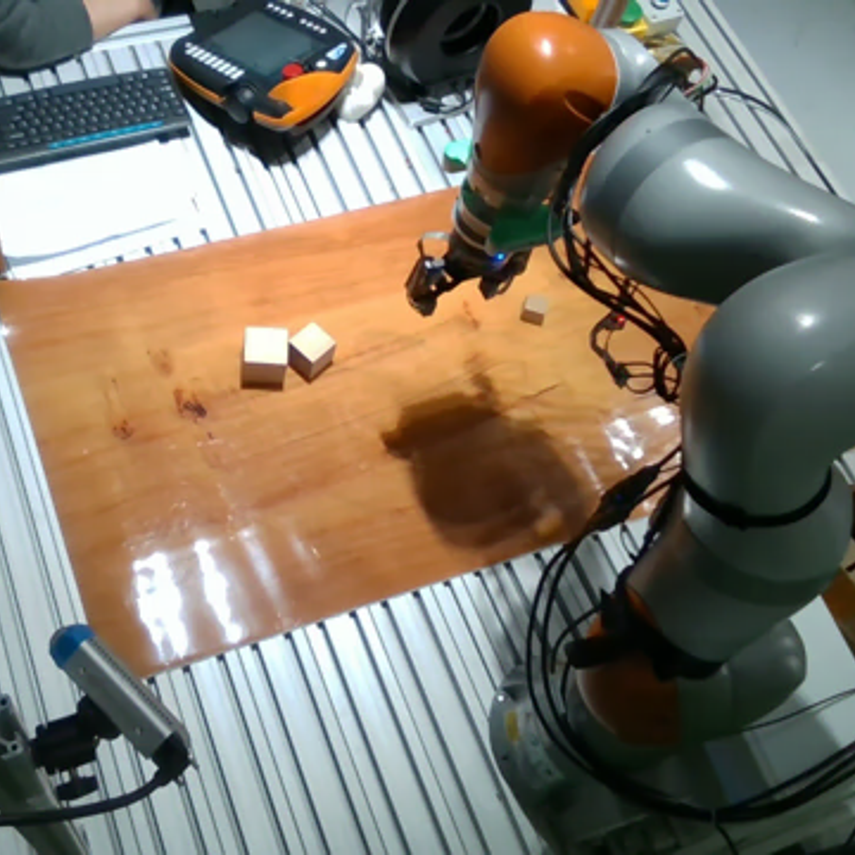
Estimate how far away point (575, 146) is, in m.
1.00
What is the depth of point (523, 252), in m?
1.27
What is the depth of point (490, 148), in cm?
104.3
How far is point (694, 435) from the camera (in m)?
0.77
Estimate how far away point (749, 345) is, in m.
0.71
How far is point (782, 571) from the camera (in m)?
0.83
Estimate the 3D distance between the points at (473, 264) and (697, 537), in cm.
45.9
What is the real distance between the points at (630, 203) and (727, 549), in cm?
28.2
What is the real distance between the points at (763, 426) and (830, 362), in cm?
5.7
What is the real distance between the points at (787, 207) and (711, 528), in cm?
24.9
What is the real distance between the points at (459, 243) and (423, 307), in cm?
12.2
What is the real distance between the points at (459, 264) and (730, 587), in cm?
51.7
